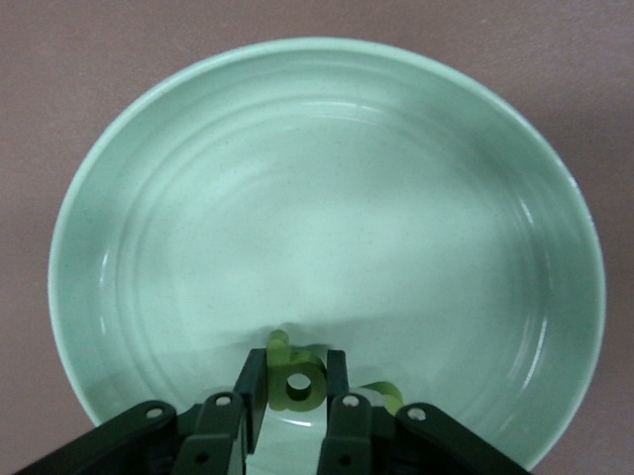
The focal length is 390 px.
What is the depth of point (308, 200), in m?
0.149
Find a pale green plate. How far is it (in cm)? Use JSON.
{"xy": [338, 192], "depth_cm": 14.7}
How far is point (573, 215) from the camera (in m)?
0.122
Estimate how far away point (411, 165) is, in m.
0.142
